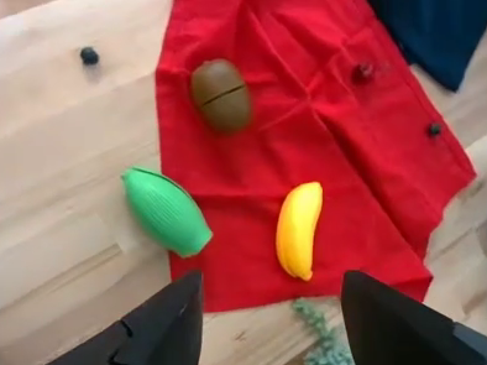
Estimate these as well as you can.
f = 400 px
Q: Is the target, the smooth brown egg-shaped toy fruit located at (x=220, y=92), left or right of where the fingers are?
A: left
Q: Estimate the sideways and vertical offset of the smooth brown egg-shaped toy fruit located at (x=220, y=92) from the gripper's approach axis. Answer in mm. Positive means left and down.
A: (31, -42)
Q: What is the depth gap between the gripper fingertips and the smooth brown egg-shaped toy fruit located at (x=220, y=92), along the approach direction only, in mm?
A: 266
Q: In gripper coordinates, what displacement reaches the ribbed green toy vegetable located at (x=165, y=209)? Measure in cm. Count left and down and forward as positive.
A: (7.6, 4.9, 21.7)
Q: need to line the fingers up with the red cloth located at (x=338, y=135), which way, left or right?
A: right
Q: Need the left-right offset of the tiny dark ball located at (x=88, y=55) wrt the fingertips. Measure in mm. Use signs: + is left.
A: 147
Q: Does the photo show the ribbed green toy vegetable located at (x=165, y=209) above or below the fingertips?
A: Above
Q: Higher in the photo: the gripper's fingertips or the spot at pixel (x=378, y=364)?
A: The gripper's fingertips
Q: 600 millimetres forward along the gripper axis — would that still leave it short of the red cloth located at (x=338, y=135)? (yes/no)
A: No
